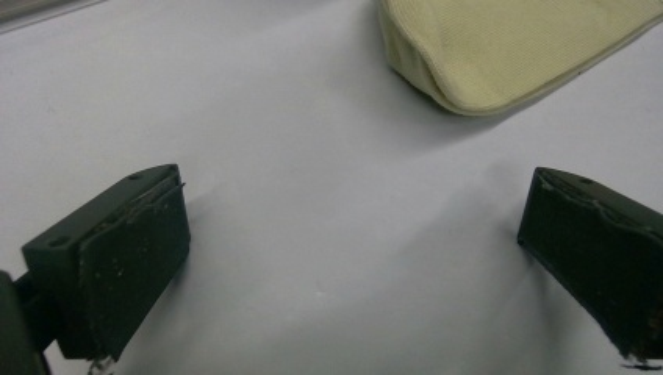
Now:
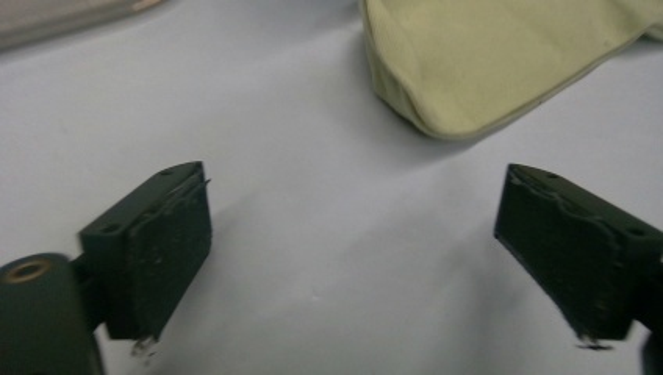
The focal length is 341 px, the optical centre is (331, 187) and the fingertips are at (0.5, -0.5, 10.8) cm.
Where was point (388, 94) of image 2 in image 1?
[404, 65]
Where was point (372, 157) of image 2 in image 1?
[385, 136]
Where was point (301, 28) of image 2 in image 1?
out of view
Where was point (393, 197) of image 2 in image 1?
[407, 182]
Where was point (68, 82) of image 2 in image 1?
[55, 57]
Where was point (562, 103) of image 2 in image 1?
[605, 73]
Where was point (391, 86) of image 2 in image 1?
[407, 56]
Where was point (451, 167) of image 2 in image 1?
[474, 148]
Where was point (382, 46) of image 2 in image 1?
[397, 8]
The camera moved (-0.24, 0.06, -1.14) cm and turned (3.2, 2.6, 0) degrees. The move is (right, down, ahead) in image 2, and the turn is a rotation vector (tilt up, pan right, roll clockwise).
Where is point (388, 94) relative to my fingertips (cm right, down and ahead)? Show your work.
In image 1: (404, 65)
Lens distortion: small
Without the rotation = (404, 65) rotated by (-3.2, -2.6, 0) degrees = (387, 87)
Parallax in y = 87 - 94 = -7 px, too small to triangulate
Depth by eye ≈ 12.8 cm
Right of the camera = (x - centre x) × depth / focal length = (388 - 331) × 12.8 / 341 = 2.1 cm
Down from the camera = (y - centre y) × depth / focal length = (94 - 187) × 12.8 / 341 = -3.5 cm
Offset = (right, down, depth) - fingertips = (2.1, -3.5, 12.8) - (0.5, -0.5, 10.8) = (1.6, -3.0, 2.0) cm
Between the fingers? no
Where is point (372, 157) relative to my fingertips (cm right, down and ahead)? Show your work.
In image 1: (385, 136)
Lens distortion: small
Without the rotation = (385, 136) rotated by (-3.2, -2.6, 0) degrees = (369, 156)
Parallax in x = 369 - 372 = -3 px, too small to triangulate
Depth by eye ≈ 12.1 cm
Right of the camera = (x - centre x) × depth / focal length = (372 - 331) × 12.1 / 341 = 1.5 cm
Down from the camera = (y - centre y) × depth / focal length = (157 - 187) × 12.1 / 341 = -1.1 cm
Offset = (right, down, depth) - fingertips = (1.5, -1.1, 12.1) - (0.5, -0.5, 10.8) = (1.0, -0.6, 1.3) cm
Between the fingers? maybe
